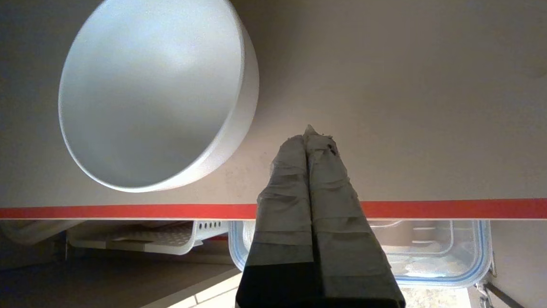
Is point (254, 62) nearer the camera than point (120, 257), or is it the reverse?
Point (254, 62)

What is the true 3D distance from point (254, 62) to point (120, 257)? A rough figure will do.
Roughly 0.60 m

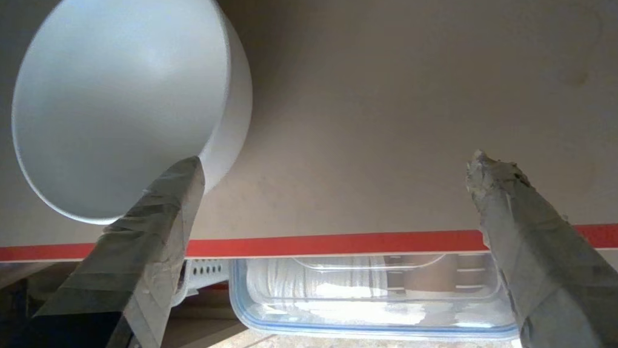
Is point (604, 5) nearer the camera than point (143, 59), or is it the reverse?
Point (604, 5)

What is the true 3D distance from point (94, 190) to point (143, 59)? A rough figure will do.
Roughly 0.08 m

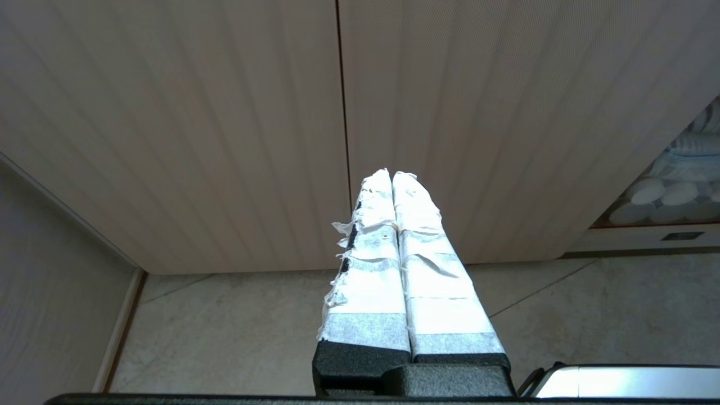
Is point (191, 290) nearer the camera than point (300, 77), or is it the reverse?
Point (300, 77)

What is the true 3D distance from point (642, 250) to point (221, 385)? A rough figure will do.
Roughly 0.95 m

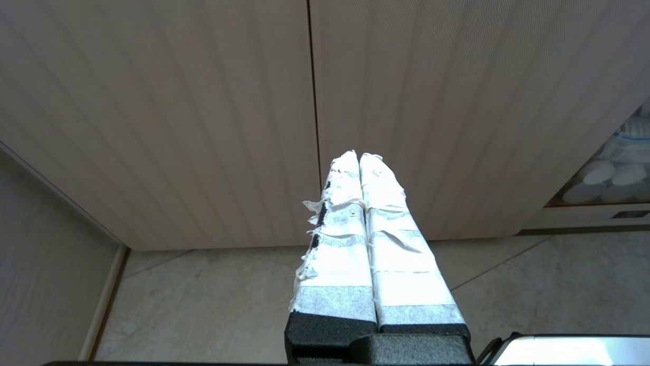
Is point (492, 176) nearer the camera than point (385, 81), or is it the reverse?
Point (385, 81)

What is the true 3D distance from point (604, 129) to point (442, 214)? A rough figure will do.
Roughly 0.29 m

